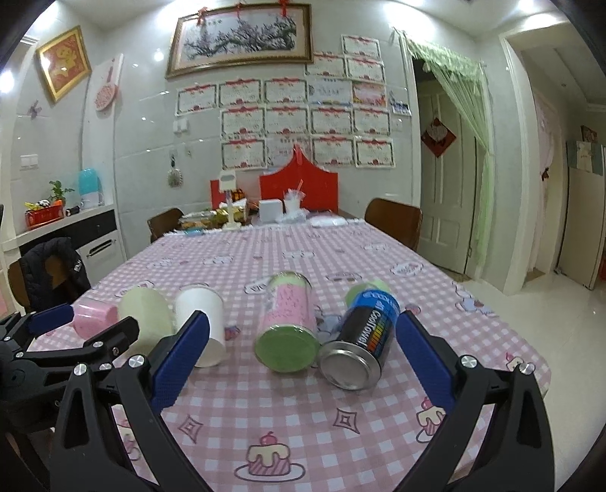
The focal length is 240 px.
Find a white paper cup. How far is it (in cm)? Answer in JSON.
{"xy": [192, 299], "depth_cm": 26.1}
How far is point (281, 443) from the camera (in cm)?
14.4
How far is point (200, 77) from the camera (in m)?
1.073
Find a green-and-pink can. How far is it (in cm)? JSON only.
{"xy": [287, 346], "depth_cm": 21.4}
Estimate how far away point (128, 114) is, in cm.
105.6
